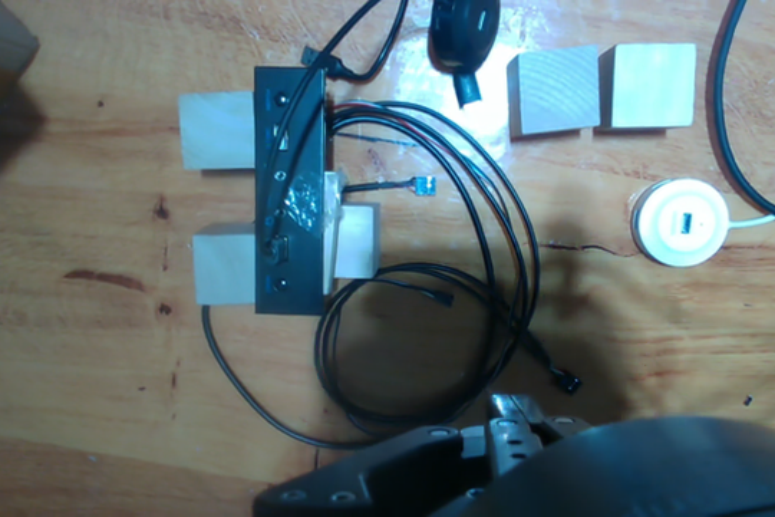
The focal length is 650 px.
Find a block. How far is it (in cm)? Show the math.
Pixel: (553, 76)
Endpoints: (509, 96), (597, 86)
Span in the image = √((597 − 509)² + (96 − 86)²) = 89 px
Actual span ≈ 5.5 cm
Distance = focal length × actual span ÷ span in the image = 650 × 5.5 ÷ 89 = 40.2 cm
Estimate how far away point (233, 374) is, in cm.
49.4
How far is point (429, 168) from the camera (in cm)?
46.3
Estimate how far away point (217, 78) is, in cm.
46.1
